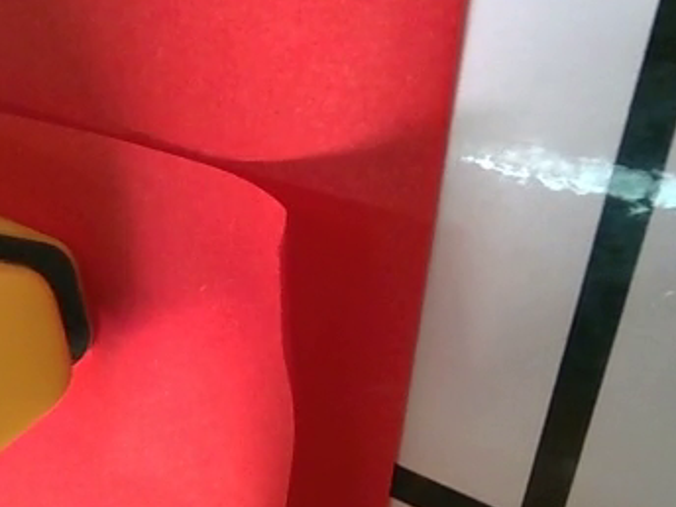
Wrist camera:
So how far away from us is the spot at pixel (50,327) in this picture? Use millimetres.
85 millimetres.

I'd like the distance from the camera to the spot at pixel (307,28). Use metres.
0.085 metres.

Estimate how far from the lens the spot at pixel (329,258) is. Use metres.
0.086 metres.

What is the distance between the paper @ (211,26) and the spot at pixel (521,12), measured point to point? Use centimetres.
3.6 centimetres.

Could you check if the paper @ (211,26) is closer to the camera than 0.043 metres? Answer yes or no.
No.

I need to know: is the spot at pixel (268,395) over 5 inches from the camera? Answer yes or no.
No.

